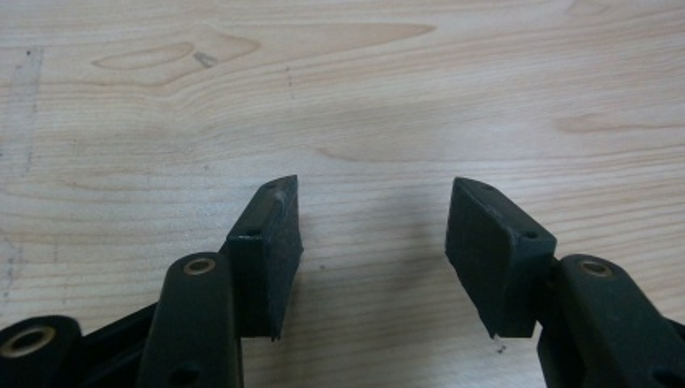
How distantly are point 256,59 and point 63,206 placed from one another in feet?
0.270

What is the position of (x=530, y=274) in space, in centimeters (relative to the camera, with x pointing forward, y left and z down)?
(6.9, -3.7, 1.6)

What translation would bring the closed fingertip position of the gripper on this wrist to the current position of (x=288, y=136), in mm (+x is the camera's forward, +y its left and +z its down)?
(9, 29, -28)

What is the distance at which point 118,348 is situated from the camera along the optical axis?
6.3cm

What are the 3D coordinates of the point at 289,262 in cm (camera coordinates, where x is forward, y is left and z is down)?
(8.5, 1.3, 1.7)

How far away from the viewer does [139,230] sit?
10.9cm

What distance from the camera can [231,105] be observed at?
12.7 centimetres

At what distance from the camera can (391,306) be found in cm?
10.4

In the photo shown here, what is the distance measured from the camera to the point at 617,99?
13.6 cm

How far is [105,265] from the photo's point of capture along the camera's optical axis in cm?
10.4

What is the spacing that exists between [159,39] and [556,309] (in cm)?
15.6

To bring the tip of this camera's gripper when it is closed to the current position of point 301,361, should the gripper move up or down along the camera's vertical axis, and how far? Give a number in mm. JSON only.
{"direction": "down", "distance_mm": 39}

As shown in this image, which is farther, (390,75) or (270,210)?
(390,75)

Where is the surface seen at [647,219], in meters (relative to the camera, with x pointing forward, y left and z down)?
(0.118, -0.104, 0.008)

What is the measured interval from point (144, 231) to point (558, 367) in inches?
4.43

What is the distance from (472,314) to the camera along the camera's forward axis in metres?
0.104

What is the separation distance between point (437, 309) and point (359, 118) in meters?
0.069

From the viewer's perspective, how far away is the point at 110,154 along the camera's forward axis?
0.386 ft

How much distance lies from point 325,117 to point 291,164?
2.2 centimetres

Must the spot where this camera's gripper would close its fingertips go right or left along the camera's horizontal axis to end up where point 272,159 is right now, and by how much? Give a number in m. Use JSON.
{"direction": "left", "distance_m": 0.034}

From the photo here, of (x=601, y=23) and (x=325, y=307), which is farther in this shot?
(x=601, y=23)

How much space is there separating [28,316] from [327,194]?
9.2cm

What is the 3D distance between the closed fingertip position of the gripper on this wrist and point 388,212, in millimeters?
6

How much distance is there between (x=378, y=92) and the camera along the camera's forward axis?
0.432ft

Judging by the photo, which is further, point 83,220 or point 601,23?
point 601,23

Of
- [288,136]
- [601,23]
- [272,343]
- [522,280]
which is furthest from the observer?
[601,23]

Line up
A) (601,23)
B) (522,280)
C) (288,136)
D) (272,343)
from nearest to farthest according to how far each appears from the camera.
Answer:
(522,280) < (272,343) < (288,136) < (601,23)
